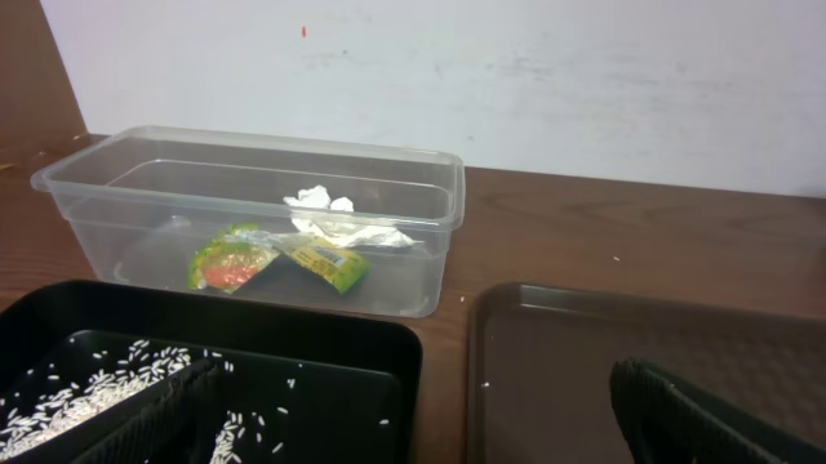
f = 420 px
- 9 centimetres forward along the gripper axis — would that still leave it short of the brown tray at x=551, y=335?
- Yep.
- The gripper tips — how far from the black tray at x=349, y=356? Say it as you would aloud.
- Twenty-one centimetres.
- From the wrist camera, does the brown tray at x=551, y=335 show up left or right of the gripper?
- Right.
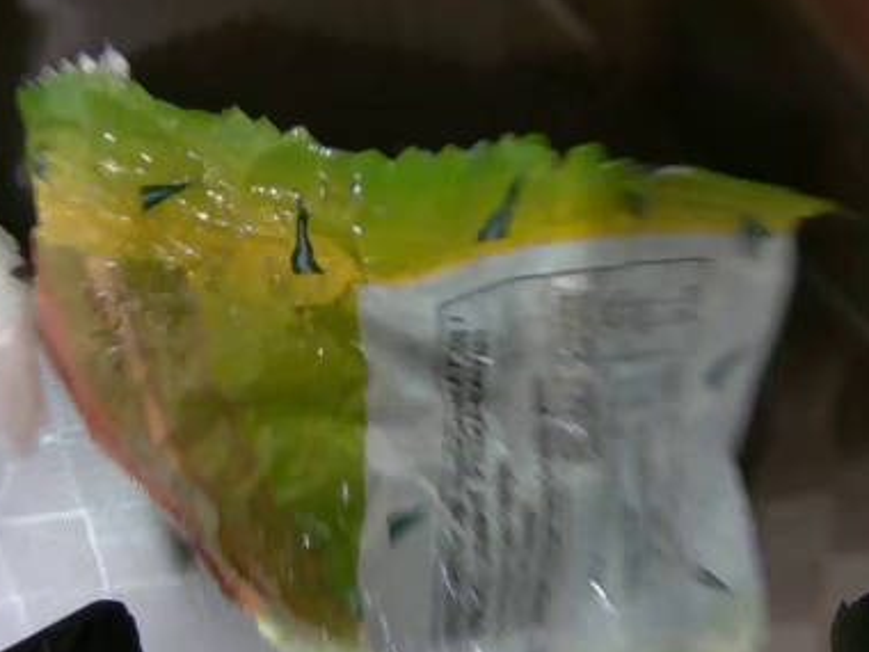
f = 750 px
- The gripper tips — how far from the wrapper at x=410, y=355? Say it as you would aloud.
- Four centimetres.
